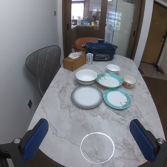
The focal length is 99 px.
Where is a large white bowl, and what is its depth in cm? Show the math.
Position in the image: (86, 76)
Edge pixels: (75, 77), (97, 76)
Span in the image = sqrt((97 - 75)**2 + (77 - 76)**2) = 22 px
Real span ~ 15.7 cm
Depth = focal length * real span / span in the image = 99 * 15.7 / 22 = 70.6 cm
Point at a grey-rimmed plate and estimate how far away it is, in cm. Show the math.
Position in the image: (86, 97)
Edge pixels: (70, 97), (103, 97)
Span in the image = 103 - 70 = 33 px
Real span ~ 20.1 cm
Depth = focal length * real span / span in the image = 99 * 20.1 / 33 = 60.3 cm
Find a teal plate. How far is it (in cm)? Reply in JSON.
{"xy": [117, 98], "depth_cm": 63.3}
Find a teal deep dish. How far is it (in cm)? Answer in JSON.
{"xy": [109, 80], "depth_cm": 77.3}
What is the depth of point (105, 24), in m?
1.60
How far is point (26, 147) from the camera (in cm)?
6.2
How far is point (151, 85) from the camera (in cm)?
208.6
